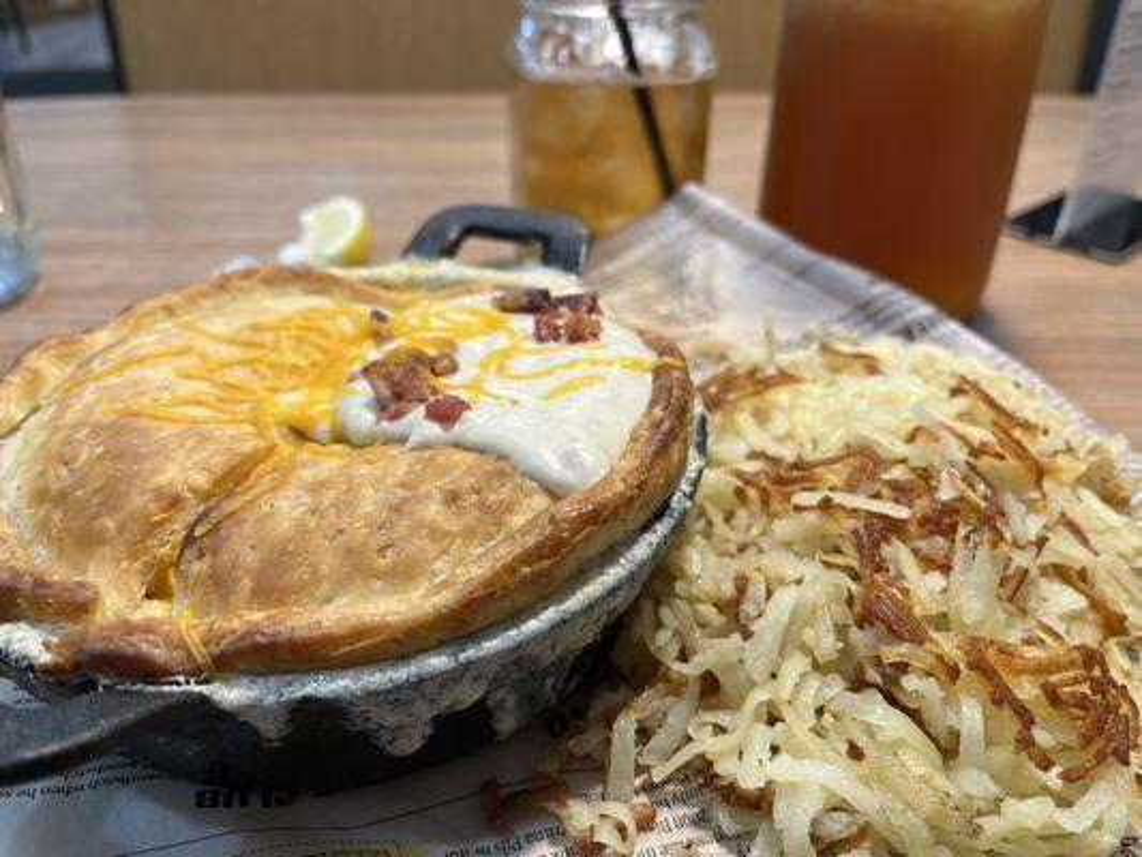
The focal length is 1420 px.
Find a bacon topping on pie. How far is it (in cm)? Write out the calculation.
Pixel: (556, 313)
Endpoints: (496, 298), (600, 324)
Span in the image = sqrt((600 - 496)^2 + (324 - 298)^2) = 107 px
Actual span ≈ 3.2 cm
Depth = focal length * actual span / span in the image = 1420 * 3.2 / 107 = 42.5 cm
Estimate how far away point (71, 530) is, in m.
0.369
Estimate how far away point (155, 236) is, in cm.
66.0
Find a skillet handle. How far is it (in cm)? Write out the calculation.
Pixel: (508, 230)
Endpoints: (418, 230), (590, 238)
Span in the image = sqrt((590 - 418)^2 + (238 - 230)^2) = 172 px
Actual span ≈ 6.2 cm
Depth = focal length * actual span / span in the image = 1420 * 6.2 / 172 = 51.2 cm
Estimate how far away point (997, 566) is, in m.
0.397
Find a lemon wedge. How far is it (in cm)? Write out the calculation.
Pixel: (335, 232)
Endpoints: (298, 217), (369, 245)
Span in the image = sqrt((369 - 298)^2 + (245 - 217)^2) = 76 px
Actual span ≈ 3.3 cm
Depth = focal length * actual span / span in the image = 1420 * 3.3 / 76 = 61.7 cm
